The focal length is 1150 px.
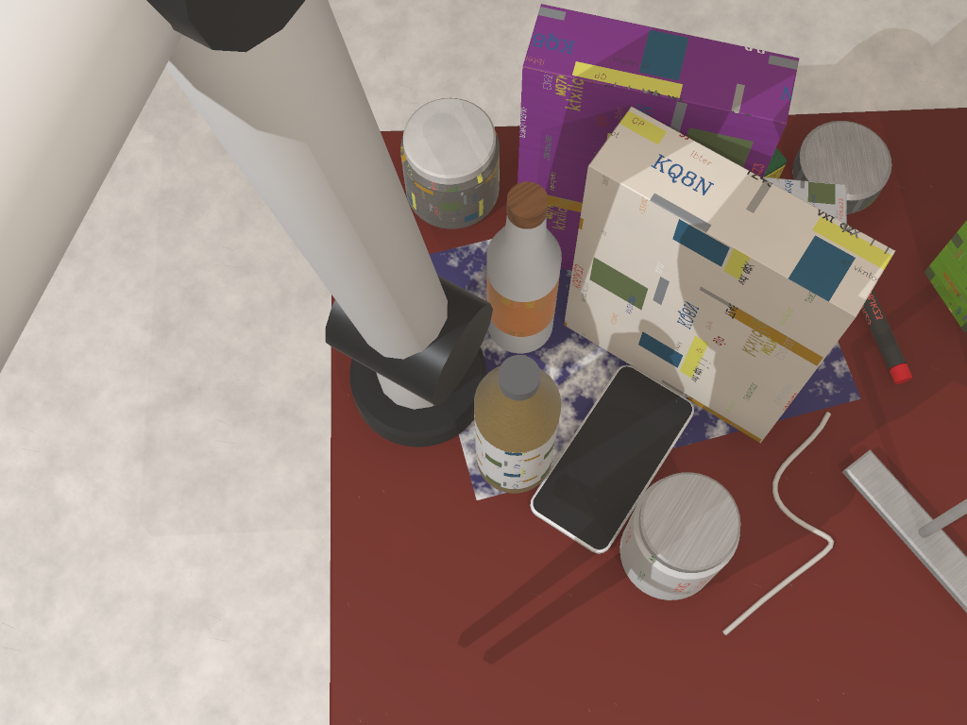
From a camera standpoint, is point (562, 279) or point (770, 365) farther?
point (562, 279)

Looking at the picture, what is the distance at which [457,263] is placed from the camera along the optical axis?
107.3 centimetres

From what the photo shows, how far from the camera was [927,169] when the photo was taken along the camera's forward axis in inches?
43.51

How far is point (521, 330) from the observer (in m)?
0.990

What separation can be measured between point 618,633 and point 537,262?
0.315m

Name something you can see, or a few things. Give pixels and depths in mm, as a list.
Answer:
- bottle [523,273]: 897 mm

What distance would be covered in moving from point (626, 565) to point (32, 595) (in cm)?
111.3

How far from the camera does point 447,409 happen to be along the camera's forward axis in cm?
98.5

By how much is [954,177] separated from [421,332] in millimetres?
591

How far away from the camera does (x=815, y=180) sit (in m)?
1.063

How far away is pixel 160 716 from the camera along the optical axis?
1652 millimetres

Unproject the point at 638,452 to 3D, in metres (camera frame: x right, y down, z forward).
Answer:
(0.135, 0.078, 0.999)

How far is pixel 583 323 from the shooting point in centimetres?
101.9

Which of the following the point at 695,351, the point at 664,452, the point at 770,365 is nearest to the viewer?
the point at 770,365

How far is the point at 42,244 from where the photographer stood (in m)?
0.348

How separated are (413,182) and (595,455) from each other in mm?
290

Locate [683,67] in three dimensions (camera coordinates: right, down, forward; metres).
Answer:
(0.137, -0.203, 0.792)

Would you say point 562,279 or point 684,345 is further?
point 562,279
